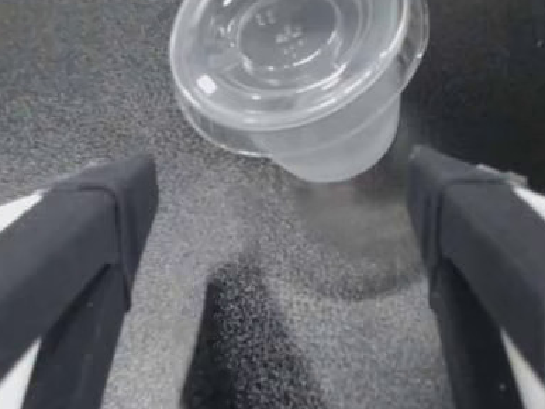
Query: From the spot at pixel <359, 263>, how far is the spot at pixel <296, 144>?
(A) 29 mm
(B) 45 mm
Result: A
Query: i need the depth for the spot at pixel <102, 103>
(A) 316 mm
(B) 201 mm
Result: B
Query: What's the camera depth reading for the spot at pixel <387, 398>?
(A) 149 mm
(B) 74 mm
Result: A
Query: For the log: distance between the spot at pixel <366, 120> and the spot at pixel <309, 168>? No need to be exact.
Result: 21 mm
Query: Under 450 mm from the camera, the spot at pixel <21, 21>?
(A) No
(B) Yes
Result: B
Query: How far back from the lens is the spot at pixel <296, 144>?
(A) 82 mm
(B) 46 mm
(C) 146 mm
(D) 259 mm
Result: C
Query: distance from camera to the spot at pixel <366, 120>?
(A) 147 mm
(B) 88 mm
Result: A
